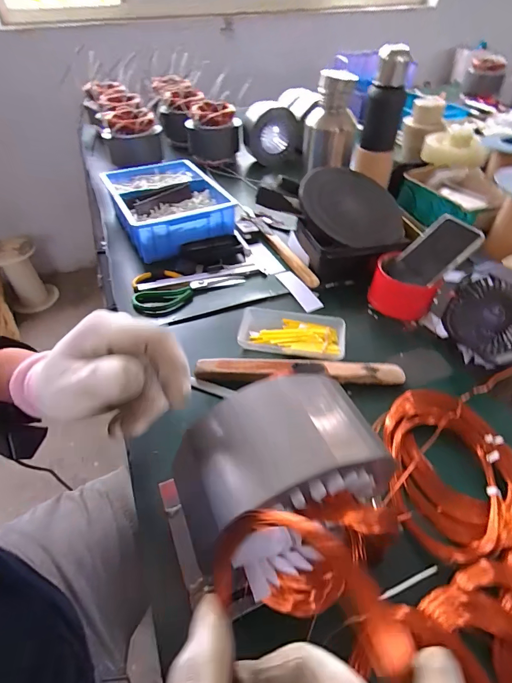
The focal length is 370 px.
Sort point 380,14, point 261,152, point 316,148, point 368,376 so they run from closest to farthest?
1. point 368,376
2. point 316,148
3. point 261,152
4. point 380,14

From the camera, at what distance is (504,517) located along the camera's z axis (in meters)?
0.362

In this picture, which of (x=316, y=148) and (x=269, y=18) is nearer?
(x=316, y=148)

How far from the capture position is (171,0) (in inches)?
54.08

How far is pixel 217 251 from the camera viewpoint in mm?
710

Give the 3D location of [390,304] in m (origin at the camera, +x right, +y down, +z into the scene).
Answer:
(0.220, -0.061, 0.603)

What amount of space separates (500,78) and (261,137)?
1.270m

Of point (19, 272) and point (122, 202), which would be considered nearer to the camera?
point (122, 202)

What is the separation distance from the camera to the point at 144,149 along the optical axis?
49.28 inches

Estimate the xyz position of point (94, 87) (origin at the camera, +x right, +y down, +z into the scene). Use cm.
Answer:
(-52.7, -83.0, 121.1)

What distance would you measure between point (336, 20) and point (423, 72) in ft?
2.095

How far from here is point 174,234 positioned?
690 millimetres

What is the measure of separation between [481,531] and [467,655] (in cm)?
11.1

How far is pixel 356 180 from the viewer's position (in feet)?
2.336

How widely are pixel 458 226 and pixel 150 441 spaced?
0.571 metres

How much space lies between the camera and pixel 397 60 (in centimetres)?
66.7

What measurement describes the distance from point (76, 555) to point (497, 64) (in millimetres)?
2125

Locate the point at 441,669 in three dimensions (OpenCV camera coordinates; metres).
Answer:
(0.065, 0.116, 0.131)

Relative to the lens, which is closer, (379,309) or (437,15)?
(379,309)

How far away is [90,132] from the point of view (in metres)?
1.286

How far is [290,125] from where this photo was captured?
1.036 m

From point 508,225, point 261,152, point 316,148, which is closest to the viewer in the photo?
point 508,225

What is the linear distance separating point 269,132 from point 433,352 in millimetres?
816
